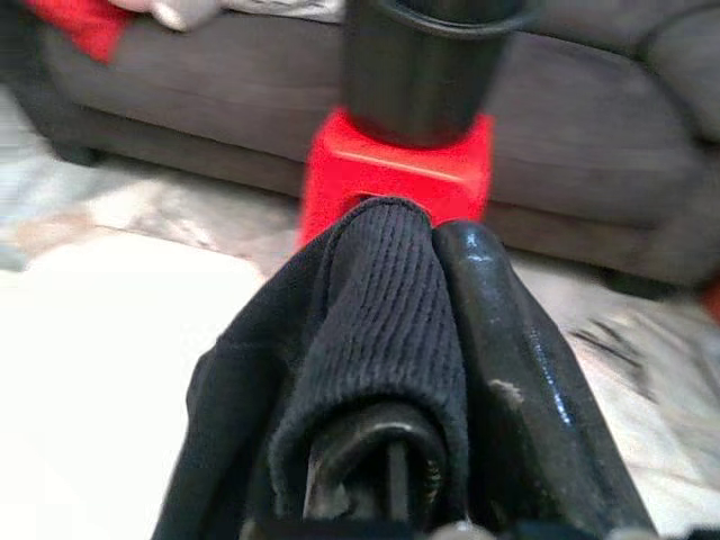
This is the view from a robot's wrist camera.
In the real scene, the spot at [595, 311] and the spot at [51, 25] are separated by 1362 mm, point to point.
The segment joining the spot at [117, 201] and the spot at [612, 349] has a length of 1268 mm.
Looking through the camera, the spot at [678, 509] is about 804 mm away.
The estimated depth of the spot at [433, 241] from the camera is 84 mm.
